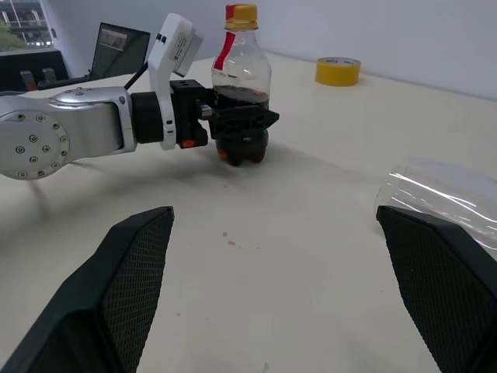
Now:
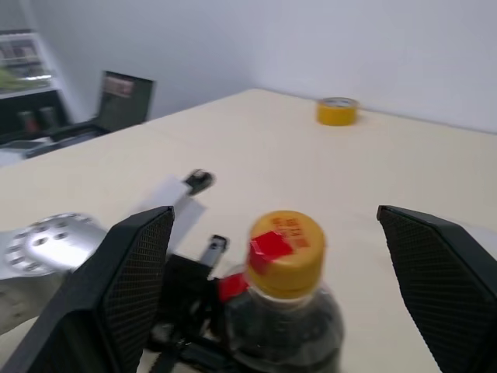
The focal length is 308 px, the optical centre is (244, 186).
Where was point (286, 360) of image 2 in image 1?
moved
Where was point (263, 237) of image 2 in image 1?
moved
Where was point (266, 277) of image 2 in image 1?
moved
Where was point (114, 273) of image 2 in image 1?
on the gripper
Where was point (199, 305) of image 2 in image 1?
moved
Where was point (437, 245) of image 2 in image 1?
on the gripper
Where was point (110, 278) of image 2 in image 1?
on the gripper
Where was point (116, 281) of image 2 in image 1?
on the gripper
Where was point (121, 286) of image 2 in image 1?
on the gripper
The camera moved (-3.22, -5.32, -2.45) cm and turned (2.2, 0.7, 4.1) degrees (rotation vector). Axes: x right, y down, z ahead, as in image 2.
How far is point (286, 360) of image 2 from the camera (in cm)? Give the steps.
Match in image 1: it moved, so can't triangulate
Estimated depth: about 12.9 cm
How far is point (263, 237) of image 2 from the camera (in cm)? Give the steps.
Match in image 1: it moved, so can't triangulate
Estimated depth: about 11.9 cm
